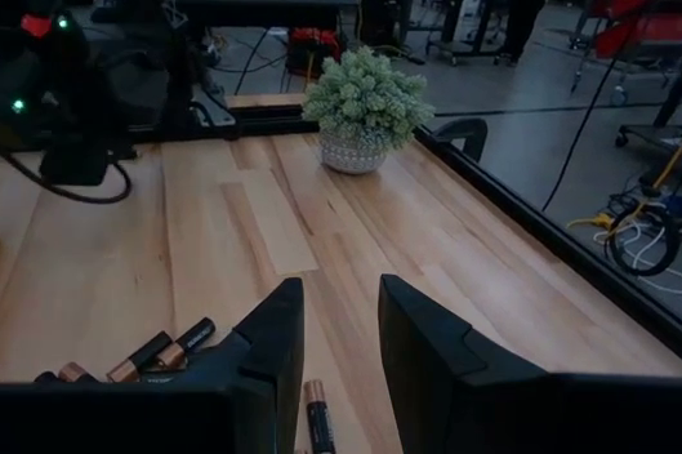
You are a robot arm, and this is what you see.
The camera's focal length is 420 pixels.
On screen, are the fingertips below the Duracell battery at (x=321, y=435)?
No.
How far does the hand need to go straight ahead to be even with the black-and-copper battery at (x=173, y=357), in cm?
15.1 cm ahead.
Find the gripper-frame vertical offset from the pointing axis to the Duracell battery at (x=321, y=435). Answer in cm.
The gripper's vertical error to the Duracell battery at (x=321, y=435), expressed in its own frame, is 15.6 cm down.
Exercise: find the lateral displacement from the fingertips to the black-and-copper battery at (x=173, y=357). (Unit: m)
For the black-and-copper battery at (x=173, y=357): 0.096 m to the left.
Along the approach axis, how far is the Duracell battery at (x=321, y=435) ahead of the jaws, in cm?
The Duracell battery at (x=321, y=435) is 9.9 cm ahead.
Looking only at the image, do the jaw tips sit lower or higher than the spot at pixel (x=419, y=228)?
The jaw tips are lower in the image.
